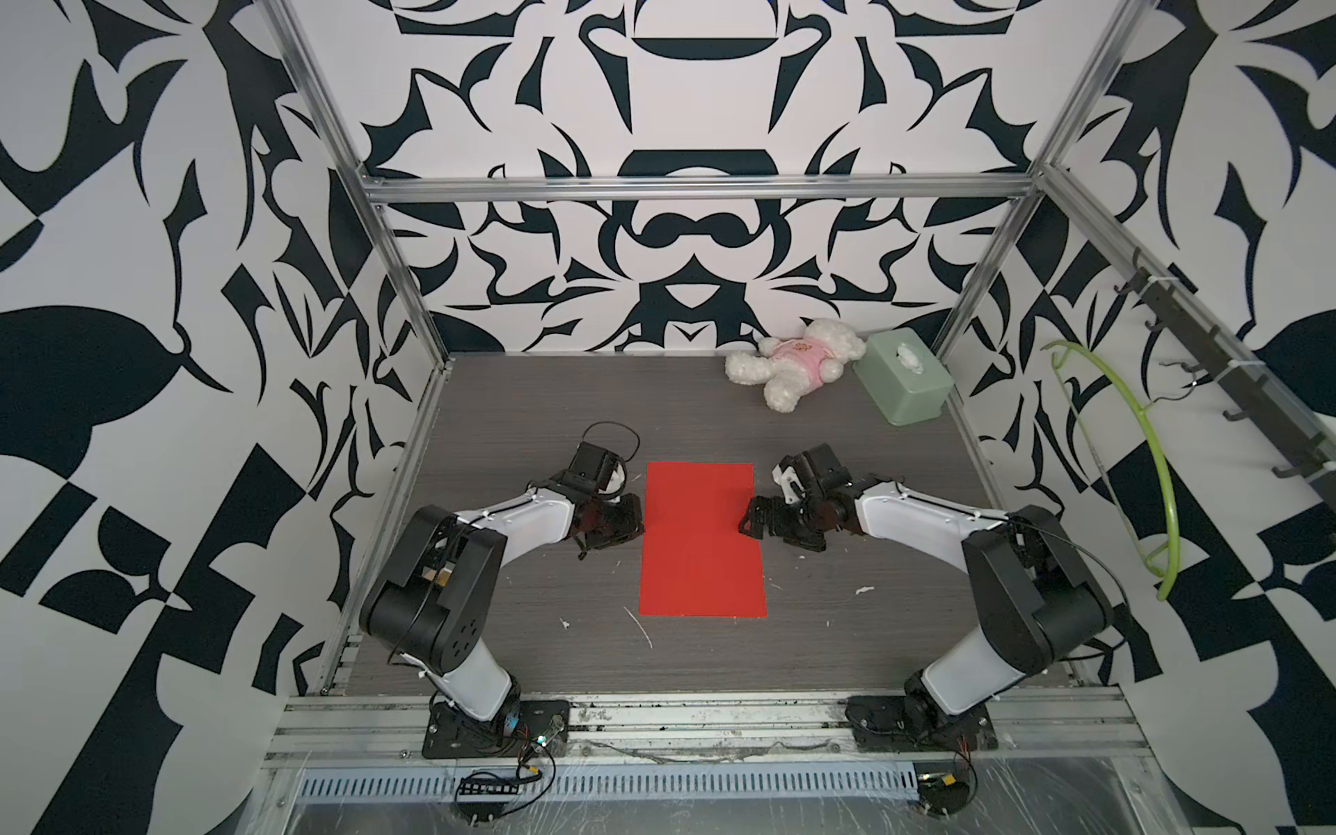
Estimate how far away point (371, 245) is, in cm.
100.1
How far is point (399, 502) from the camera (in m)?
1.02
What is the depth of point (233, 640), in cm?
67.6
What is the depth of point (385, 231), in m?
1.00
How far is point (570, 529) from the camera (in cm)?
68.3
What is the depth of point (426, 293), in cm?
113.7
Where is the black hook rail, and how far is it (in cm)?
(1188, 335), 65.5 cm
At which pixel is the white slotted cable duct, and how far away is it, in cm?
(628, 783), 71.7 cm
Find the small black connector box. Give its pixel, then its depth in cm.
(938, 790), 73.0 cm
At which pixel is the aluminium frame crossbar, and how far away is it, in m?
(1007, 186), 0.945 m
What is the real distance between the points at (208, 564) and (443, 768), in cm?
40.0
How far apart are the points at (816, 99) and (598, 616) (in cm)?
90.3
